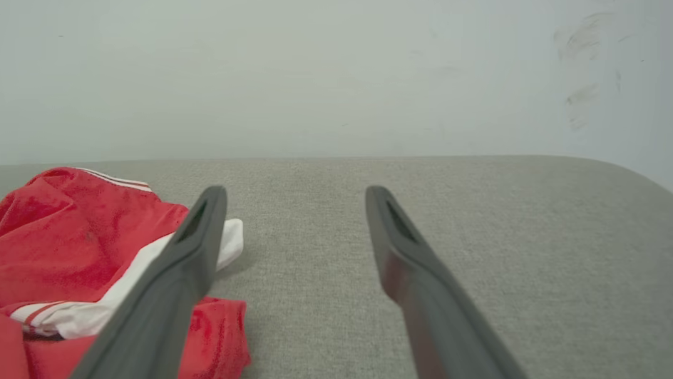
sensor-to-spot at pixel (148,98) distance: 57.8 centimetres
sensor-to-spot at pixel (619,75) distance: 56.9 centimetres
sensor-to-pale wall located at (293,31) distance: 53.0 centimetres
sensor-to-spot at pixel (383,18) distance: 52.5 centimetres
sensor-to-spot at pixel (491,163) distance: 43.7 centimetres
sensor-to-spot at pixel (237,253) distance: 26.6 centimetres
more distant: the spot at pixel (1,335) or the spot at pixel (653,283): the spot at pixel (653,283)
